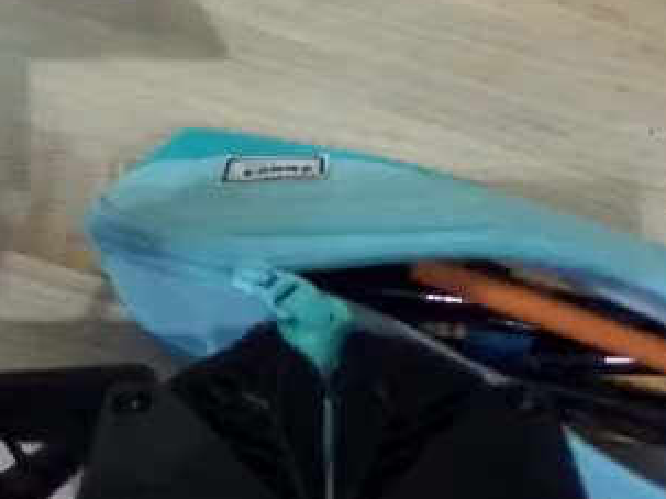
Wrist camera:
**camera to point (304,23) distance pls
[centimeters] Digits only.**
30

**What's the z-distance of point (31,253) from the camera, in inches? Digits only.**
12

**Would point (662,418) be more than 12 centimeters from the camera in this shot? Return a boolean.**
true

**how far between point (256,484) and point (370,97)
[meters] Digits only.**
0.19

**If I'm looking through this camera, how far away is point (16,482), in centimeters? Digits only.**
20

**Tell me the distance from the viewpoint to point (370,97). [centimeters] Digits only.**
30

